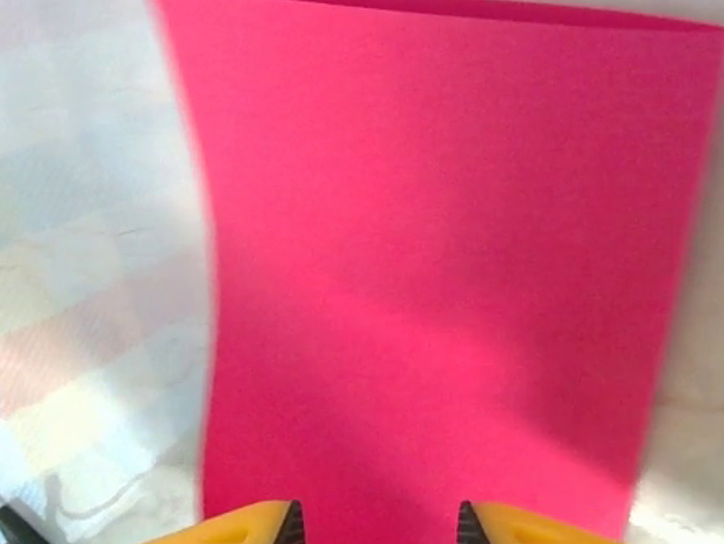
Q: Looking at this photo, would you say the spot at pixel (248, 520) is nearer to the camera than the spot at pixel (130, 109)?
A: yes
Q: How much distance lies between the spot at pixel (493, 119) and the spot at pixel (248, 520), point to point? No need to be exact.
A: approx. 0.06 m
Q: How far away from the viewer does the spot at pixel (483, 175) sit? No need to be exact.
A: approx. 0.09 m
Q: Compute the depth of the spot at pixel (373, 30) in camera coordinates. No need to be exact.
A: approx. 0.09 m
Q: how far apart the spot at pixel (202, 186) and the spot at pixel (483, 175)
No need to be exact.
A: approx. 0.07 m
Q: Which sits in front relative to the camera, the spot at pixel (493, 119) or the spot at pixel (202, 186)?
A: the spot at pixel (493, 119)
Q: I'd like the distance from the camera to the spot at pixel (603, 469). No need to be exact.
A: approx. 0.10 m
